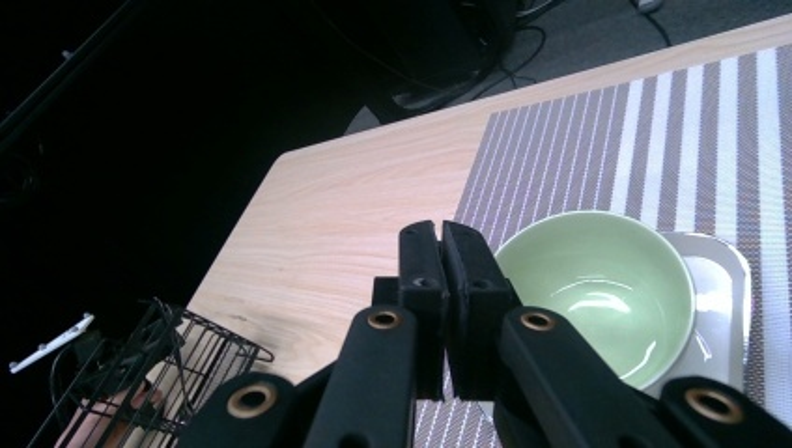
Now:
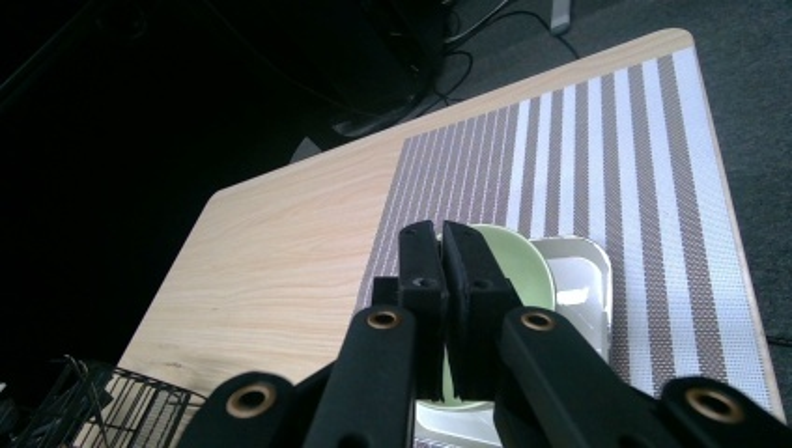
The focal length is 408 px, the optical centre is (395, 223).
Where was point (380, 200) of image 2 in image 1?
[461, 176]
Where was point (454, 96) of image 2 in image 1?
[522, 74]
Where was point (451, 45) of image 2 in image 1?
[523, 19]
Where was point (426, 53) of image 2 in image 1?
[497, 26]
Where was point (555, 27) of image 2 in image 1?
[644, 4]
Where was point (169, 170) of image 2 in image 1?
[233, 129]
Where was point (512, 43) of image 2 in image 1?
[592, 20]
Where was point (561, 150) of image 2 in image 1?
[681, 137]
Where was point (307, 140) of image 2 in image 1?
[365, 110]
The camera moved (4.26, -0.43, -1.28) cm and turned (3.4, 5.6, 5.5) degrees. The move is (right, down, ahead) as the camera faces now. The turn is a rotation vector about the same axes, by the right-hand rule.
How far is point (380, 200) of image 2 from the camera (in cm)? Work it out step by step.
In image 1: (461, 176)
Lens distortion: small
Corrected for the turn = (461, 176) rotated by (-3.4, -5.6, -5.5) degrees = (417, 197)
Disparity in x = 417 - 380 = 37 px
Pixels from centre = 417 - 395 = 22 px
Depth = (focal length * move right - pixels from centre * move ahead) / disparity = (408 * 4.26 - 22 * (-1.28)) / 37 = (1738.08 - (-28.16)) / 37 = 1766.24 / 37 = 47.7 cm
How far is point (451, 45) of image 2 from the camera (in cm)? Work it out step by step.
In image 1: (523, 19)
Lens distortion: small
Corrected for the turn = (523, 19) rotated by (-3.4, -5.6, -5.5) degrees = (460, 44)
Disparity in x = 460 - 451 = 9 px, too small to triangulate
Depth by eye: about 198.7 cm
